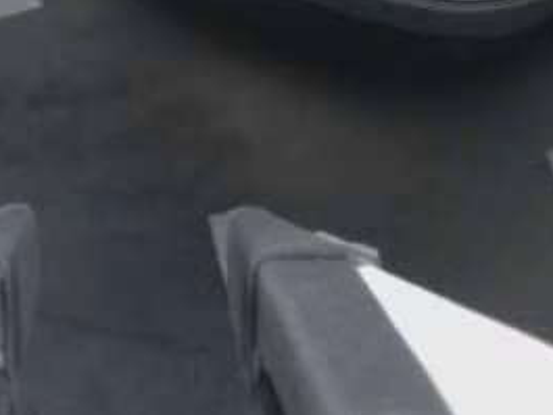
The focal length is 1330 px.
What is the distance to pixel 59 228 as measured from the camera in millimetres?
340

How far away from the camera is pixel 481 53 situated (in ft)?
1.19

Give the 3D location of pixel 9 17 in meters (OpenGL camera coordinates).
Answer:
(-0.073, 0.052, -0.362)

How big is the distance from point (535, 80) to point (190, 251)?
102 millimetres

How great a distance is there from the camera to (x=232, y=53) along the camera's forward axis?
14.21 inches

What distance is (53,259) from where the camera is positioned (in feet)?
1.11

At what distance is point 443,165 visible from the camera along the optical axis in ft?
1.15

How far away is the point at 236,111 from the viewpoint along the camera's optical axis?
35.5cm

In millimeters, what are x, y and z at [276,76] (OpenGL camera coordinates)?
(0, 35, -359)

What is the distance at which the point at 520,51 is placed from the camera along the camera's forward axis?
365 mm

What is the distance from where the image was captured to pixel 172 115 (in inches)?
13.92

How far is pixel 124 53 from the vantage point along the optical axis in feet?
1.18

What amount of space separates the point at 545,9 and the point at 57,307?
0.471 ft

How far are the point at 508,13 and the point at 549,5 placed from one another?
0.01m

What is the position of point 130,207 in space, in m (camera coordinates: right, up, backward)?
(-0.038, 0.000, -0.344)

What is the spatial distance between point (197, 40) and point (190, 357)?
88mm

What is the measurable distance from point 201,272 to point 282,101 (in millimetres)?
53

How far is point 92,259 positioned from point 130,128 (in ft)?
0.12
